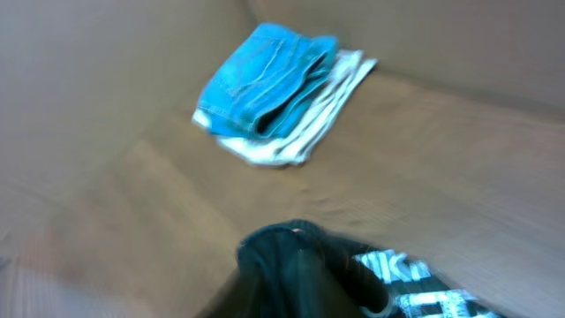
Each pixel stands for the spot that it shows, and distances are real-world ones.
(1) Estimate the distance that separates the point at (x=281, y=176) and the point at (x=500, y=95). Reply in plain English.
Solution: roughly 33.6 centimeters
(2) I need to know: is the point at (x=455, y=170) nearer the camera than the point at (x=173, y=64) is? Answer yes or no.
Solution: yes
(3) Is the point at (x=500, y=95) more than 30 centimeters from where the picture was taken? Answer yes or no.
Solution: yes
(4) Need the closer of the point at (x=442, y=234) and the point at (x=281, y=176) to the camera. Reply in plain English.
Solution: That would be the point at (x=442, y=234).
